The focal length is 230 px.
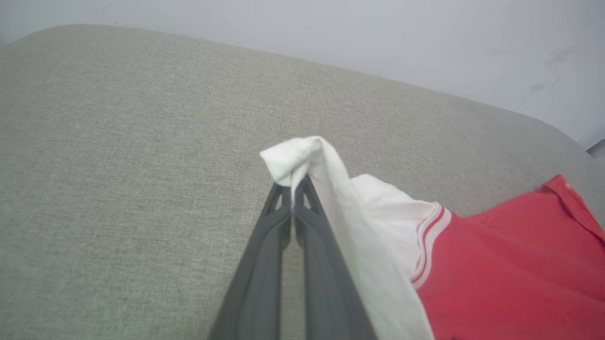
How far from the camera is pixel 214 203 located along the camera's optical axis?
18.0 cm

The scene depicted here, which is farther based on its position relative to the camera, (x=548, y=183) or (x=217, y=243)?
(x=548, y=183)

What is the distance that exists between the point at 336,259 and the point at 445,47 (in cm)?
68.1

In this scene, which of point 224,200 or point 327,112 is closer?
point 224,200

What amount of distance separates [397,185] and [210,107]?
0.215 metres

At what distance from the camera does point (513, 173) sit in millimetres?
300

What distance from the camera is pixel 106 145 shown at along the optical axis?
7.55 inches

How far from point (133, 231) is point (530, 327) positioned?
30.1 cm

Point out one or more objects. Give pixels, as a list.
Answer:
- white sleeve [295, 157]

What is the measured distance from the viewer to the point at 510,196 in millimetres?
266

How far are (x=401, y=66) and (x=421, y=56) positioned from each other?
5.1 cm

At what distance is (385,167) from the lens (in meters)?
0.249

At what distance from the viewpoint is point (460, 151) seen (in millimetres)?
305

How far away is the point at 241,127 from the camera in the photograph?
0.793ft

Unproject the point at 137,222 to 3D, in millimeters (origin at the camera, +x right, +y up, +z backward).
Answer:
(-114, -42, -159)

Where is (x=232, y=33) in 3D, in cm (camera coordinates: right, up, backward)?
(-16.0, 29.9, -53.0)

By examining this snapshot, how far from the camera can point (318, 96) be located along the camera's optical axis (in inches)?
12.54

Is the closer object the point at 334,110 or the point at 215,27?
the point at 334,110
